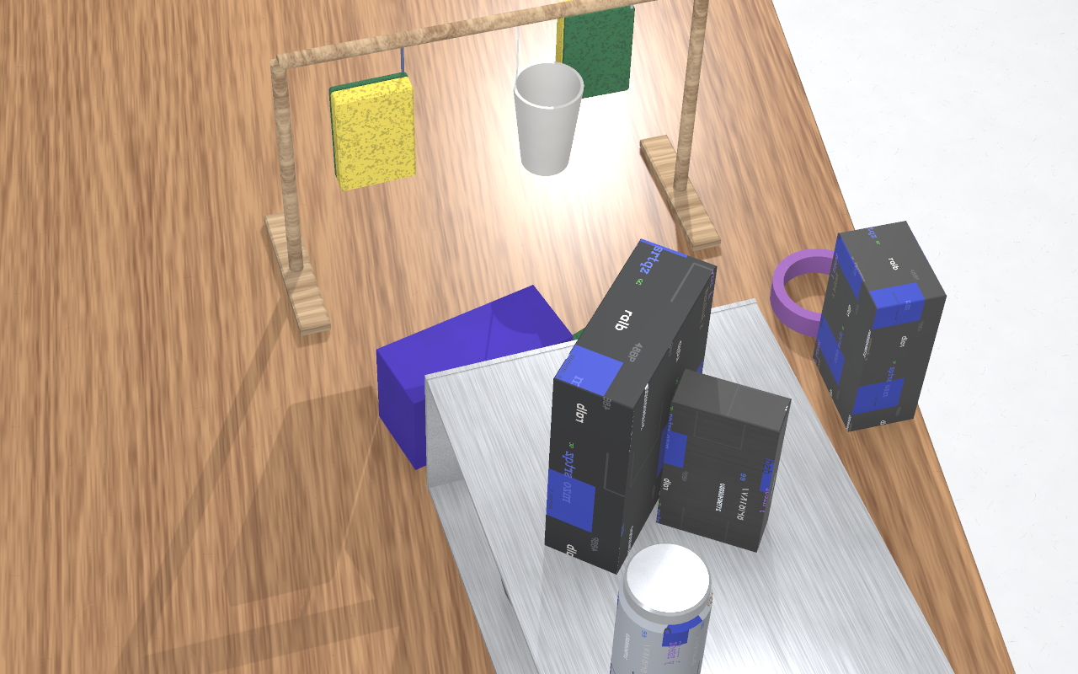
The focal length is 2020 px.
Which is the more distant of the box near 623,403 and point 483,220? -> point 483,220
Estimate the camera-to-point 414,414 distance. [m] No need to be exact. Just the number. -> 1.8
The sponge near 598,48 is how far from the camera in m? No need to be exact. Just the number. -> 1.9
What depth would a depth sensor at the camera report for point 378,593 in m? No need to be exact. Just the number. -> 1.8
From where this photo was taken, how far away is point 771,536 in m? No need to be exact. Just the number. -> 1.6
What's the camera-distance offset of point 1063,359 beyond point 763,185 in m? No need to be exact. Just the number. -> 0.9
